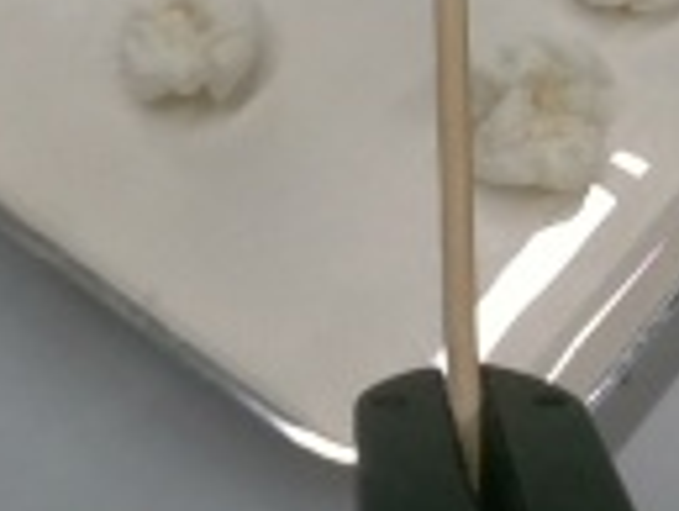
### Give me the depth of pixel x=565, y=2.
20.4 centimetres

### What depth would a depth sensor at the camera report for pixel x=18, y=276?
17.7 centimetres

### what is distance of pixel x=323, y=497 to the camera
15.7 centimetres

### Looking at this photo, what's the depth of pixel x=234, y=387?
14.6 centimetres

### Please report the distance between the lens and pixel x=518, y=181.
17.7 centimetres

